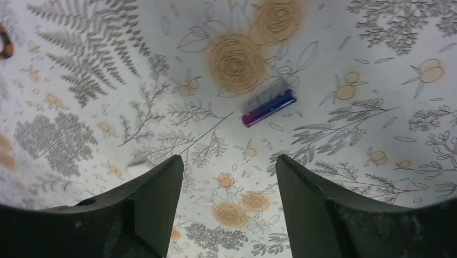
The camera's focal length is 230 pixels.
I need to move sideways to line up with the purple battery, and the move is 39 mm to the right.
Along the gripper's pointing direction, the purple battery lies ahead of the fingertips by 41 mm.
